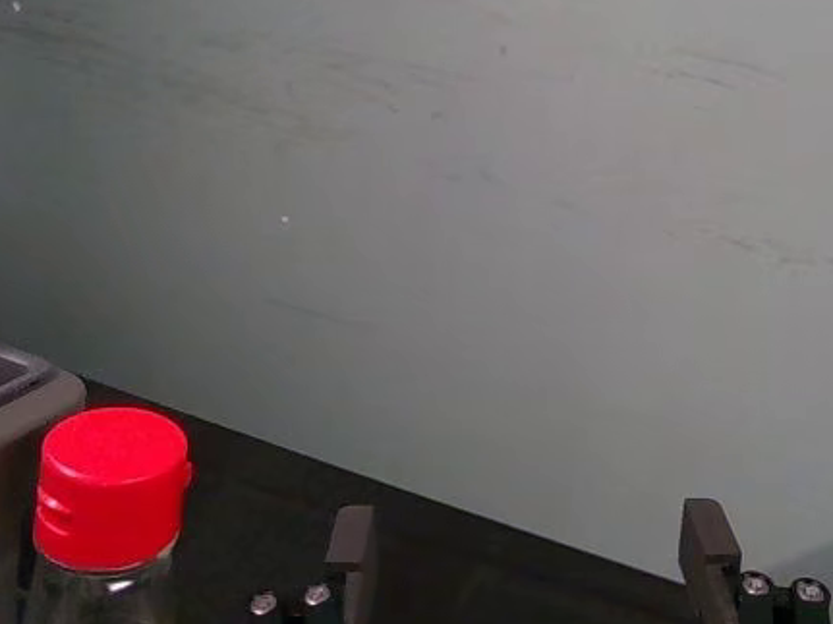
I need the width of the red cap. Reply in plain English.
28 mm wide.
For this image, determine the depth of the red cap. Reply in plain English.
Depth: 155 mm.
